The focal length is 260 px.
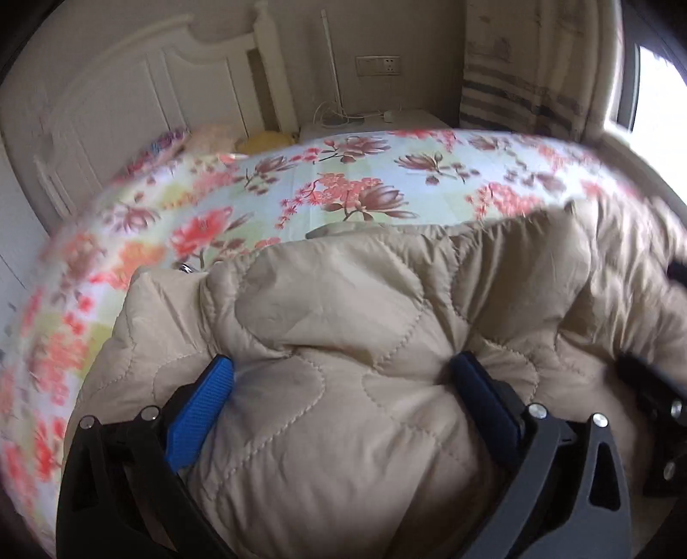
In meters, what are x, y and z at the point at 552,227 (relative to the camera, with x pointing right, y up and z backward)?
(0.097, 0.025, -0.092)

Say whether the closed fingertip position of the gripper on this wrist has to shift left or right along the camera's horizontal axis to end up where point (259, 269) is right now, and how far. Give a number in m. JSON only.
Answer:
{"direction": "left", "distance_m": 0.034}

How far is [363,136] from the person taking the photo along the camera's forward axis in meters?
0.344

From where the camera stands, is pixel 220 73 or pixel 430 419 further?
pixel 220 73

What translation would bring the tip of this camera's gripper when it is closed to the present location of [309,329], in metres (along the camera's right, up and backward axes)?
(-0.012, 0.018, 0.035)

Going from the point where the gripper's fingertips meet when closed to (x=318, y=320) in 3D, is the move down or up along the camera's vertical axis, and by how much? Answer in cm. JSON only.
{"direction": "up", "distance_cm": 2.1}

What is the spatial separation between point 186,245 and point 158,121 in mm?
987

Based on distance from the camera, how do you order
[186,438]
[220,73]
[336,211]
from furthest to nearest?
[220,73] → [336,211] → [186,438]

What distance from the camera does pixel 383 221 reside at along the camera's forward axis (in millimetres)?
215

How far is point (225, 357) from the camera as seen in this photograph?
9.7 centimetres

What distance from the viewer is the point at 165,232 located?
0.815ft

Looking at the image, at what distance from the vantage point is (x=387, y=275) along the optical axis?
10.5 cm

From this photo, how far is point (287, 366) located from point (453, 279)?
0.252 feet

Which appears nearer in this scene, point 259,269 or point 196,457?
point 196,457

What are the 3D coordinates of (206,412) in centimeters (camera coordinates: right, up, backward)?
(-4.8, -4.6, -7.6)

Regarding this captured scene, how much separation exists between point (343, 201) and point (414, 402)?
19.8 centimetres

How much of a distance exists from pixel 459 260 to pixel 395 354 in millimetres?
49

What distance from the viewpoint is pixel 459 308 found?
10.6 cm

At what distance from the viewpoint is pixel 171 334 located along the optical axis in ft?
0.326

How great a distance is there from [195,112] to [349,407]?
1.126m

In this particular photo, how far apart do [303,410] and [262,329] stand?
0.116 feet

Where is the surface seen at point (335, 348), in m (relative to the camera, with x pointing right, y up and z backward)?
(-0.003, -0.025, -0.096)

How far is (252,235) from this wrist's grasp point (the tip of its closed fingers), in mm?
148

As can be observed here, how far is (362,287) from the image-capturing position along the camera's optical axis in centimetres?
10.2

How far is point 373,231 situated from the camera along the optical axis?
0.376ft

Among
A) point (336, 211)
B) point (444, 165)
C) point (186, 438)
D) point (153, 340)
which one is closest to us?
point (186, 438)
